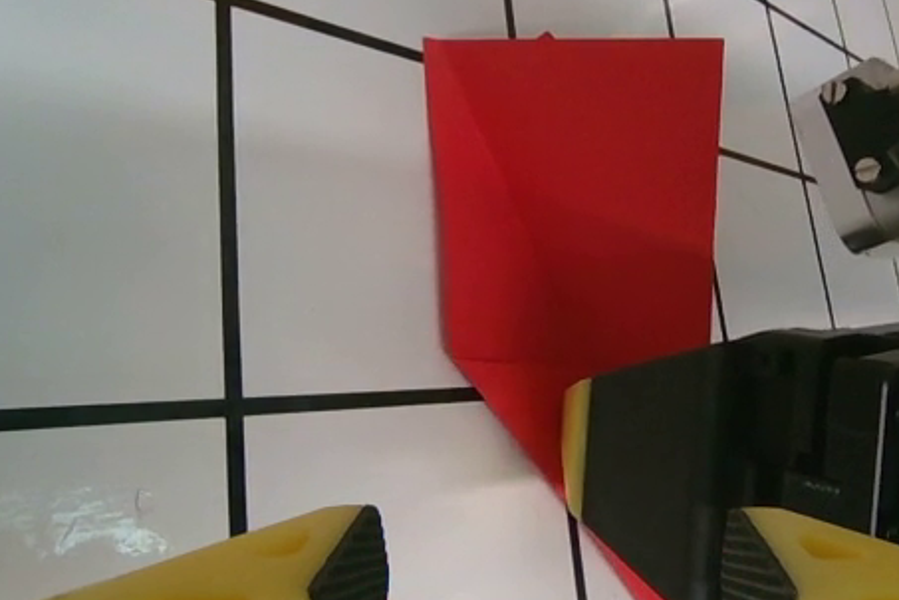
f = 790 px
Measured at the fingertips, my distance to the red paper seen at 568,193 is 152 millimetres.
